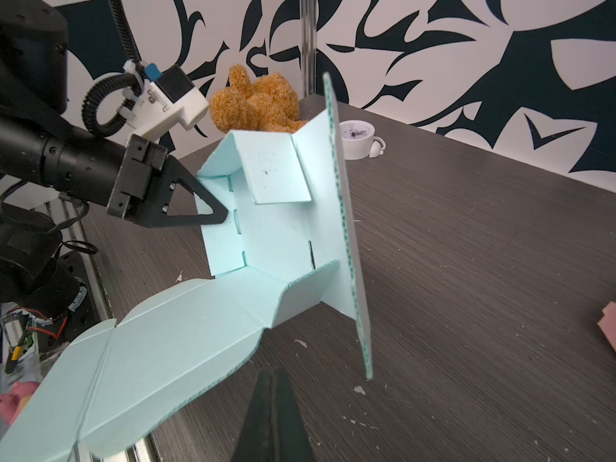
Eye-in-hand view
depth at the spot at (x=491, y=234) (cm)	42
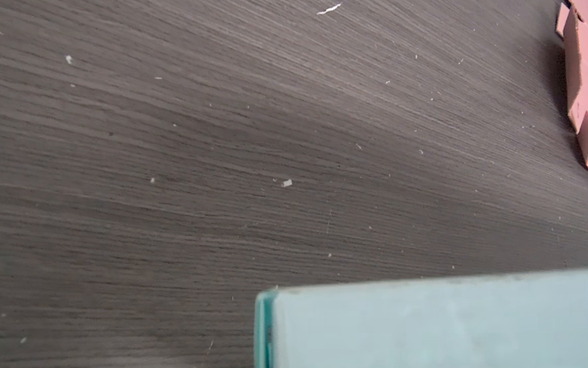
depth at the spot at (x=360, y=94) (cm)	24
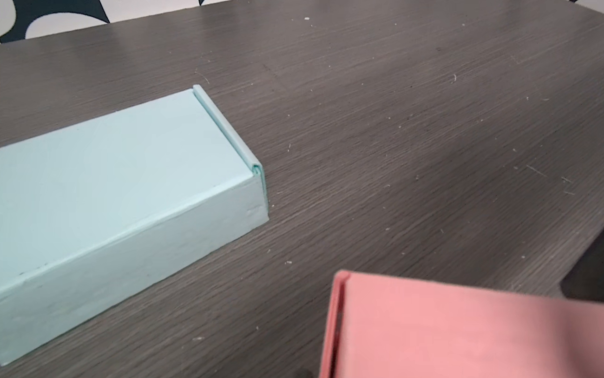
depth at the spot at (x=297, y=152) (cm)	26
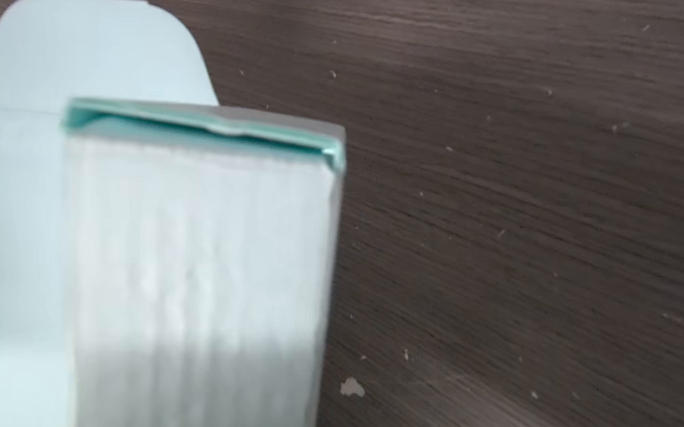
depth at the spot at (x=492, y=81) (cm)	18
